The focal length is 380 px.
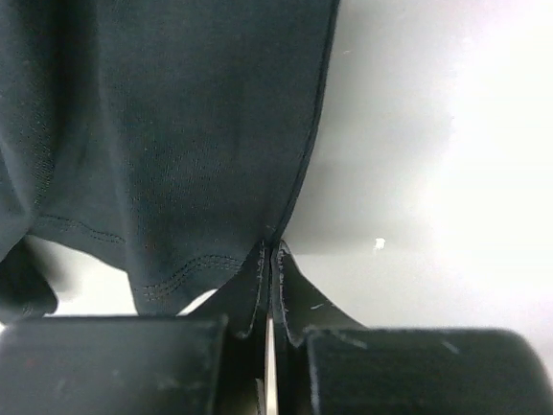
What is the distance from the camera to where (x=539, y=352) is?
15.0 cm

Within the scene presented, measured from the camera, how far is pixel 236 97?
0.116 meters

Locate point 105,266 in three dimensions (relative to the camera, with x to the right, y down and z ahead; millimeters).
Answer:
(-93, 32, 202)

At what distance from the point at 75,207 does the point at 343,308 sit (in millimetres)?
129

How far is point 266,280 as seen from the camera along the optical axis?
0.343 feet

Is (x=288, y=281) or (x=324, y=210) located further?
(x=324, y=210)

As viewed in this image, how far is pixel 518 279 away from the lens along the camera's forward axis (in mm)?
128

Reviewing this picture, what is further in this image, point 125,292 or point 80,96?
point 125,292

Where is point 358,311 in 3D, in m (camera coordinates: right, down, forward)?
(0.036, 0.046, 0.165)

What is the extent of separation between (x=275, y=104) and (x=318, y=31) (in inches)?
0.98

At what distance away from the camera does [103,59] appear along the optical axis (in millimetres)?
120

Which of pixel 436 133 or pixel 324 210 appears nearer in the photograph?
pixel 436 133

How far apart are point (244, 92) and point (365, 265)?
0.078 m

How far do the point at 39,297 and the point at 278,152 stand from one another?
16.6 cm

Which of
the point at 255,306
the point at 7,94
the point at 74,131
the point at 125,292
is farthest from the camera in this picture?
the point at 125,292

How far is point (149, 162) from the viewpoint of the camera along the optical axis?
13.3 cm

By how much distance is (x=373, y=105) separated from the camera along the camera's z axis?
0.102 m

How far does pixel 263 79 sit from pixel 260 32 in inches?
0.52

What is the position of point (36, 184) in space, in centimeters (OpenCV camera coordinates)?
(-8.6, -0.8, 13.1)

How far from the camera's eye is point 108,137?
0.440ft

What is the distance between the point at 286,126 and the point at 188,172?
0.040 metres

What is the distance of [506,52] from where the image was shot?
3.36 inches

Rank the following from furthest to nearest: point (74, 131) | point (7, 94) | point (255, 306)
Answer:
point (74, 131) > point (7, 94) > point (255, 306)
